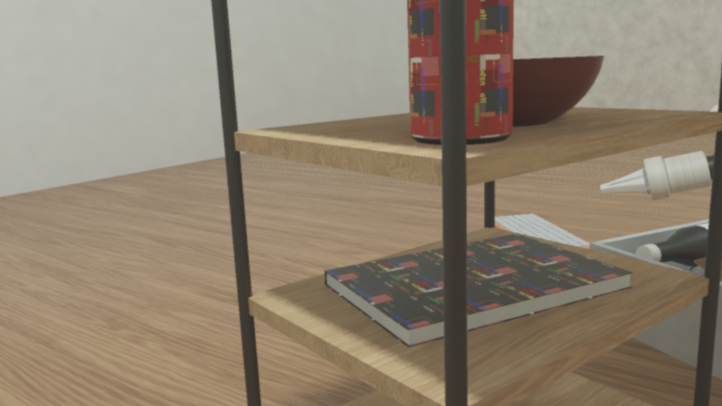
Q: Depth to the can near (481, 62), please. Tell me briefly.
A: 41.0 centimetres from the camera.
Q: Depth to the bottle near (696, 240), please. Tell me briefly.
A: 91.4 centimetres from the camera.
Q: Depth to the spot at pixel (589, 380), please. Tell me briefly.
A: 74.8 centimetres from the camera.
